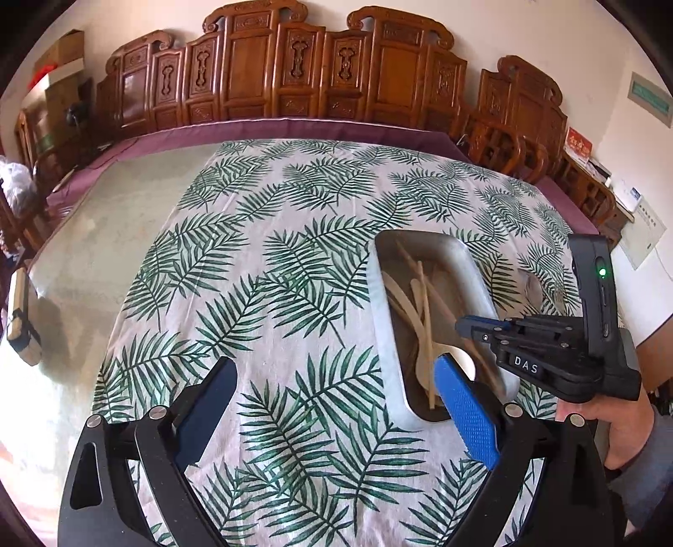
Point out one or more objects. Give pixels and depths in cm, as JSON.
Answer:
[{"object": "leaf-print tablecloth", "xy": [294, 235], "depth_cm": 34.5}]

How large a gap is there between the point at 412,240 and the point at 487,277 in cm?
14.3

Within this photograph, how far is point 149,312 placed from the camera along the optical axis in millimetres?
249

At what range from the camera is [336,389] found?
0.744ft

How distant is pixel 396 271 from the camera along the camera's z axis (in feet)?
1.03

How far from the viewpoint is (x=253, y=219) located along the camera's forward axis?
1.173 feet

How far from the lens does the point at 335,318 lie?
27.3cm

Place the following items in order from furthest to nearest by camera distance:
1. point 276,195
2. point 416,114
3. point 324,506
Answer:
point 416,114 > point 276,195 > point 324,506

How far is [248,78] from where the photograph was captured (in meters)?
0.88

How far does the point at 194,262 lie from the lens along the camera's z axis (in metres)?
0.30

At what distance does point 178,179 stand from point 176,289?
0.30 meters

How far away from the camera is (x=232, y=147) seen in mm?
517

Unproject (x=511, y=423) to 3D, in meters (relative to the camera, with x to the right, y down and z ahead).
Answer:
(0.059, 0.046, 0.063)

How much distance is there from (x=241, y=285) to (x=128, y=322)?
156 millimetres

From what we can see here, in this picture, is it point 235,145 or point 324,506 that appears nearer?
point 324,506

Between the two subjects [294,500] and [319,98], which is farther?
[319,98]

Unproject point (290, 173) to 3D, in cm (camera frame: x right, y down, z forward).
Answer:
(-8.6, -21.1, 44.7)

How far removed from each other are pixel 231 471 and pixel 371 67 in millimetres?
1383
